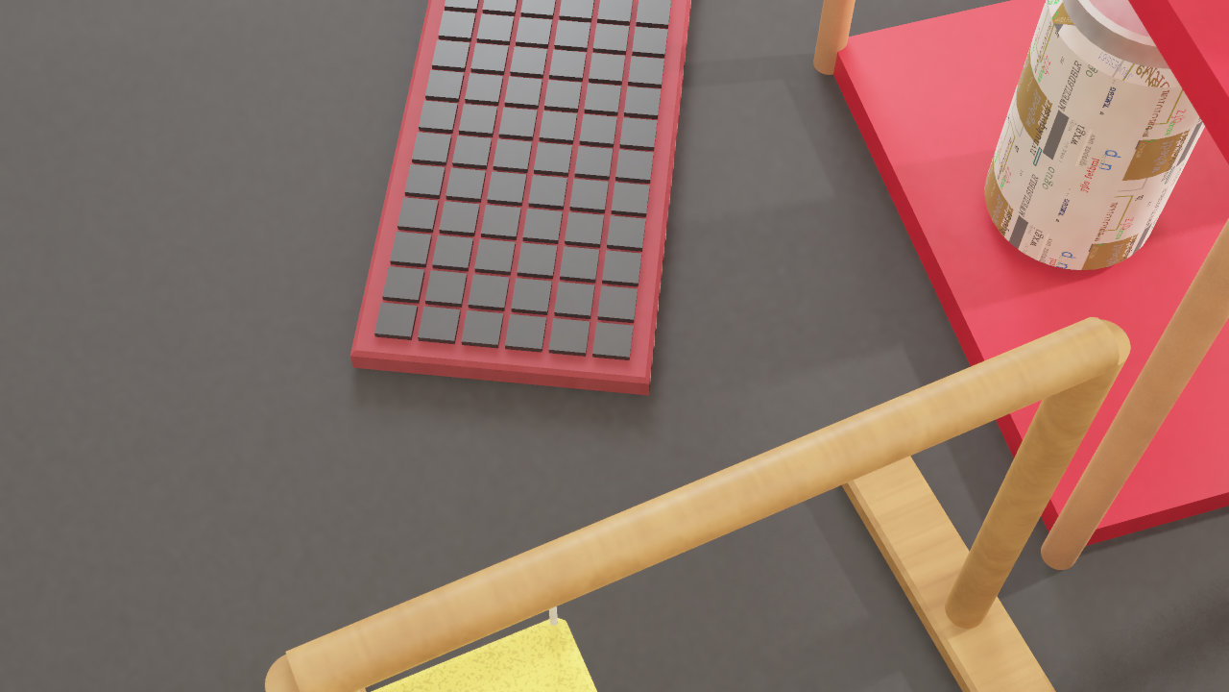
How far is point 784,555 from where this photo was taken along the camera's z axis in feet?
2.163

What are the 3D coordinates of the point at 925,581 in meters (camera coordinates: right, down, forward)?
(0.124, 0.094, 0.641)

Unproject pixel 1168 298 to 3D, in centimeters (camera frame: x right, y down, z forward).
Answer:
(24.4, -2.1, 70.5)

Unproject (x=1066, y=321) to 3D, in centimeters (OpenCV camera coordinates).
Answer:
(19.7, -1.1, 69.8)

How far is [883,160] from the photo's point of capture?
0.751 meters

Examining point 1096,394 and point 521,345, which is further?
point 521,345

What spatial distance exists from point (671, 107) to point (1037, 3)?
0.634ft

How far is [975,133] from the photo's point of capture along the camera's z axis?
0.752 m

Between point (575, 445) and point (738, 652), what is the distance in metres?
0.113

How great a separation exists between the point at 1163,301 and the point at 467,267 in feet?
1.007

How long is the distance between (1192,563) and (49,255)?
518 mm

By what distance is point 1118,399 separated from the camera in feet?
2.226

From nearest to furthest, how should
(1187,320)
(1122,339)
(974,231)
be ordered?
1. (1122,339)
2. (1187,320)
3. (974,231)

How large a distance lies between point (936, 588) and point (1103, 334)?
0.696ft

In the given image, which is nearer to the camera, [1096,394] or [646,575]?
[1096,394]

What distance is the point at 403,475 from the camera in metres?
0.677

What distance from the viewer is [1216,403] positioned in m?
0.678

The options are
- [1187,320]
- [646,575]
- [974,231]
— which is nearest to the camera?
[1187,320]

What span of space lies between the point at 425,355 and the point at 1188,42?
34.6 centimetres

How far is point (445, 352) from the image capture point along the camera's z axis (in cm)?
69.2

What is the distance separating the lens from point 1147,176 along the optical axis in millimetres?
649

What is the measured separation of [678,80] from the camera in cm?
77.1

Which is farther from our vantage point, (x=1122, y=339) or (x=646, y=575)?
(x=646, y=575)
